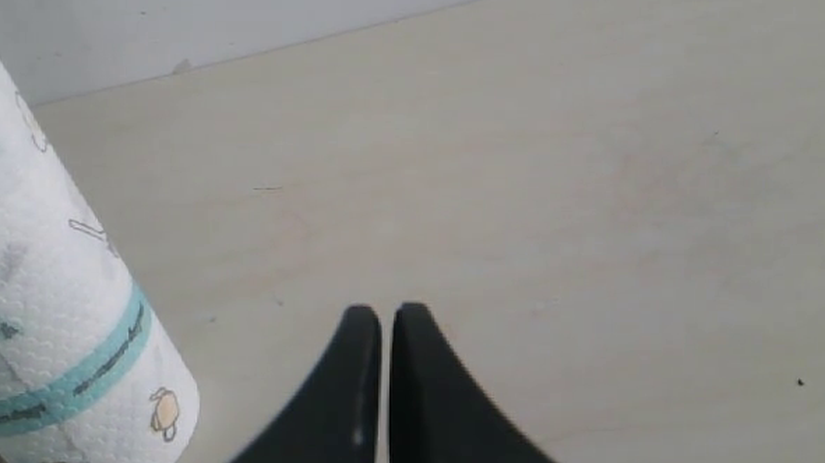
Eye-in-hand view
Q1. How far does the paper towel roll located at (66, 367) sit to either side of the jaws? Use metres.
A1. left 0.124

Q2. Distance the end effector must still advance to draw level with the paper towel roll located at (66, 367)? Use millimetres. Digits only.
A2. 126

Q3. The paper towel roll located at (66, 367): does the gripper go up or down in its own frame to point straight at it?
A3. down

